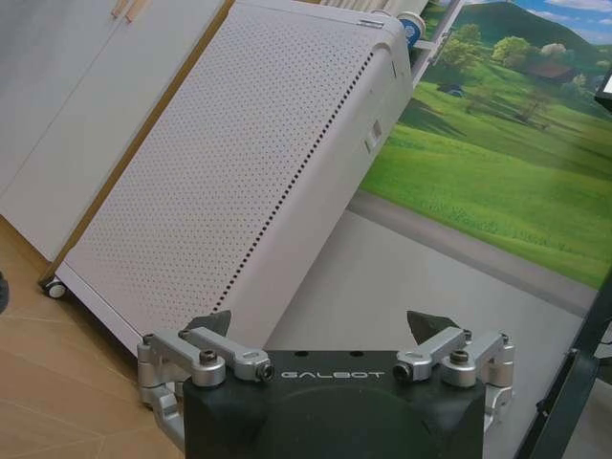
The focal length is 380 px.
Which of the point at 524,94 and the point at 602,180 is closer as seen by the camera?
the point at 602,180

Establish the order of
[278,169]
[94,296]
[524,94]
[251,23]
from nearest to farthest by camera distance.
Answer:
[278,169] → [94,296] → [251,23] → [524,94]

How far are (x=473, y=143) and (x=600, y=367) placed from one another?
0.73 m

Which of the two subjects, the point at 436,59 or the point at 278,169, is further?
the point at 436,59

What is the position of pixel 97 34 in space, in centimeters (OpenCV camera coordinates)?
(-73.0, -70.9, 133.1)

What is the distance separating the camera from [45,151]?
122.4 centimetres

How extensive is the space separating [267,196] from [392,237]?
20.78 inches

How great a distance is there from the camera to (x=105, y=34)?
130.9cm

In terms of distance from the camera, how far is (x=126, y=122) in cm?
111.6

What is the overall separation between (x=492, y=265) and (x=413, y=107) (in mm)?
614

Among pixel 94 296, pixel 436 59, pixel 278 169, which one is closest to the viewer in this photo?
pixel 278 169

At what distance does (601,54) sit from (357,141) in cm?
86.6

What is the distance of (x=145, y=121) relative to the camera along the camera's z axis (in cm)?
109.3

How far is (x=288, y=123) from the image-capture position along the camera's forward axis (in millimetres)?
898

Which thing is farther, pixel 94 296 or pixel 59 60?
pixel 59 60

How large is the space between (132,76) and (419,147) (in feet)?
3.16

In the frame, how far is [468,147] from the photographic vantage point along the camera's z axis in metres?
1.21

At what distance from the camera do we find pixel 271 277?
90.2 centimetres

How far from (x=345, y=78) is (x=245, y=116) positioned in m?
0.27

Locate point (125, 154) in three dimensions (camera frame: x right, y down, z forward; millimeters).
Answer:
(-509, -226, 1085)

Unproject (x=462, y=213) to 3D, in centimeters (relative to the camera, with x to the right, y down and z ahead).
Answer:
(50.0, -5.7, 115.3)

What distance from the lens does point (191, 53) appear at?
111.5 cm

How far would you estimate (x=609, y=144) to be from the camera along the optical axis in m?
1.06
